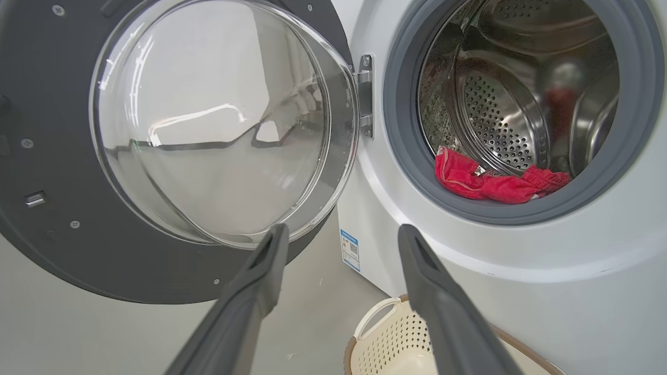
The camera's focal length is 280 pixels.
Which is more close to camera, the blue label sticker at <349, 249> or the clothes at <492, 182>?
clothes

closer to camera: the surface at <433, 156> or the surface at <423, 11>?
surface at <423, 11>

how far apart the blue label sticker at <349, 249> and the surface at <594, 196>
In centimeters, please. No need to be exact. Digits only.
51

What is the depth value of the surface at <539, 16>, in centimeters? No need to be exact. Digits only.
55

